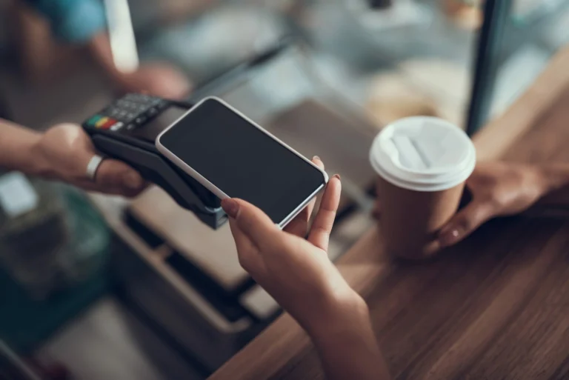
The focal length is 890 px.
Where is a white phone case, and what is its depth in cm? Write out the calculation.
Location: (212, 185)
Endpoints: (161, 132), (317, 192)
Span in pixels = √((317 − 161)² + (192 − 132)²) = 167 px
Physical span ≈ 13.1 cm
Depth = focal length × physical span / span in pixels = 890 × 13.1 / 167 = 69.8 cm
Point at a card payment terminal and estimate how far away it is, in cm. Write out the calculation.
Location: (142, 154)
Endpoints: (110, 105), (221, 225)
Span in pixels = √((221 − 110)² + (225 − 105)²) = 163 px
Physical span ≈ 14.1 cm
Depth = focal length × physical span / span in pixels = 890 × 14.1 / 163 = 77.0 cm
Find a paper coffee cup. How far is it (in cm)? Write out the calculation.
Location: (418, 181)
Endpoints: (405, 257), (430, 118)
Span in pixels = √((430 − 405)² + (257 − 118)²) = 141 px
Physical span ≈ 11.9 cm
Depth = focal length × physical span / span in pixels = 890 × 11.9 / 141 = 75.1 cm
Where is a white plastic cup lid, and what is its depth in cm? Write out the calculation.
Location: (423, 154)
Endpoints: (370, 150), (476, 158)
Span in pixels = √((476 − 370)² + (158 − 150)²) = 106 px
Physical span ≈ 8.8 cm
Depth = focal length × physical span / span in pixels = 890 × 8.8 / 106 = 73.9 cm
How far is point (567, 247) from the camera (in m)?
0.78
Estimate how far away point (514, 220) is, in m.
0.80
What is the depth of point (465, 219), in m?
0.77
